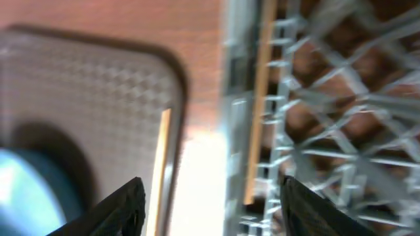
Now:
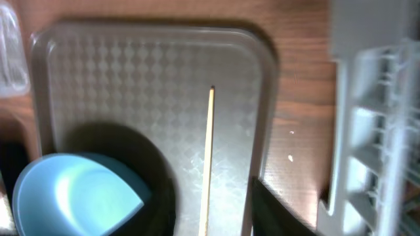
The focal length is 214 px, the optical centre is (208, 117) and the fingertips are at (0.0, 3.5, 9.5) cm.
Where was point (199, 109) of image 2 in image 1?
[121, 121]
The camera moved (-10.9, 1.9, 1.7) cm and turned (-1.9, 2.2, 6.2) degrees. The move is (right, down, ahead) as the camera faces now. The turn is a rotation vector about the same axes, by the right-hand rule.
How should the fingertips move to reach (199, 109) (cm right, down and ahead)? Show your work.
Same point in image 1: (121, 121)
Lens distortion: small
With the camera's turn undone = (121, 121) rotated by (1.9, -2.2, -6.2) degrees = (112, 124)
Shift in x = 112 − 199 = -87 px
Pixels from centre = 112 − 208 = -96 px
Depth = (focal length × move right − pixels from centre × move ahead) / shift = (214 × (-10.9) − (-96) × 1.7) / (-87) = (-2332.6 − (-163.2)) / (-87) = -2169.4 / (-87) = 24.9 cm
Right of the camera = (x − centre x) × depth / focal length = (199 − 208) × 24.9 / 214 = -1.0 cm
Down from the camera = (y − centre y) × depth / focal length = (109 − 117) × 24.9 / 214 = -0.9 cm
Offset = (right, down, depth) − fingertips = (-1.0, -0.9, 24.9) − (0.0, 3.5, 9.5) = (-1.0, -4.4, 15.4) cm
Would closing now pinch that exact spot? no
